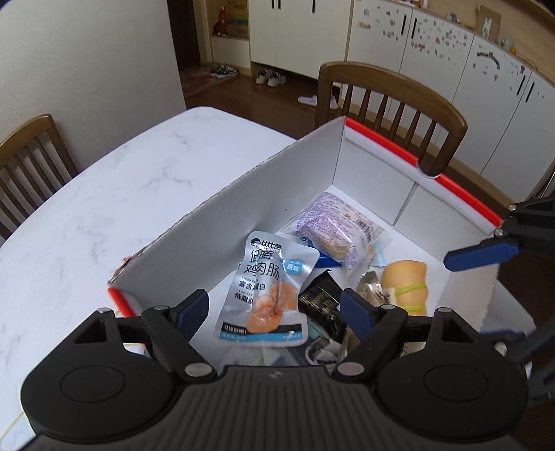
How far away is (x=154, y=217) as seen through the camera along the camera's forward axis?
1.037 feet

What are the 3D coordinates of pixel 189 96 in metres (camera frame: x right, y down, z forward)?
(-0.802, -1.244, 2.084)

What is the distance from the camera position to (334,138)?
0.271 metres

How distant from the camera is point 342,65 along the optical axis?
0.606 meters

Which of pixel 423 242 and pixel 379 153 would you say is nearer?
pixel 379 153

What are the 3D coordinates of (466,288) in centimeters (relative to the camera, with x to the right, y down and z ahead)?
(18.1, 5.5, 19.4)

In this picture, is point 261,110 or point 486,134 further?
point 261,110

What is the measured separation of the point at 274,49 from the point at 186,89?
0.918m

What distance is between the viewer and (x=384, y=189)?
28.1cm

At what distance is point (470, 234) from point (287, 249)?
19.7 cm

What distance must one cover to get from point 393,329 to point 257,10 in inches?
97.70

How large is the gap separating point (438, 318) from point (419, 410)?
55 mm

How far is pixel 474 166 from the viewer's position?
4.547 feet

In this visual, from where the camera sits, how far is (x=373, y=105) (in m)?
1.639

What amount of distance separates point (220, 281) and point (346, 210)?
0.148m

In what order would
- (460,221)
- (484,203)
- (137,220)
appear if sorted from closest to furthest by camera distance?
(460,221) → (137,220) → (484,203)

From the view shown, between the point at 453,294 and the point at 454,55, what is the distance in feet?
5.350

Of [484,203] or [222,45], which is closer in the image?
[484,203]

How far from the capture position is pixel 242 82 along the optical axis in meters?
2.232

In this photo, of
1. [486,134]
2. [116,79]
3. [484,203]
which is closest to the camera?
[116,79]

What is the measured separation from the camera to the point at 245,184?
20.8 cm

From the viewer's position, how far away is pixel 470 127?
123.5cm

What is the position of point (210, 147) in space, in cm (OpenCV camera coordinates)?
(-10.6, -13.6, 39.9)
